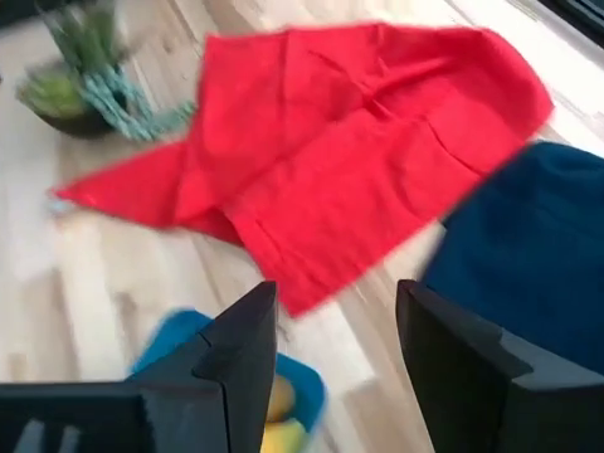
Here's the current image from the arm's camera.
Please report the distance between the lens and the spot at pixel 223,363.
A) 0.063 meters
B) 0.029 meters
A) 0.063 meters
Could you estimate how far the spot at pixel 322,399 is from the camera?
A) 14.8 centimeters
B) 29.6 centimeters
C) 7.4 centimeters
B) 29.6 centimeters
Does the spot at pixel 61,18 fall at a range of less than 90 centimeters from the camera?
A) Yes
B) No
A) Yes
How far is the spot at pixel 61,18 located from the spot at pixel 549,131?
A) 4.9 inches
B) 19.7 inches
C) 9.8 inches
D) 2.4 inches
B) 19.7 inches
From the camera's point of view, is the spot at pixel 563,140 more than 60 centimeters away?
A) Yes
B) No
B) No
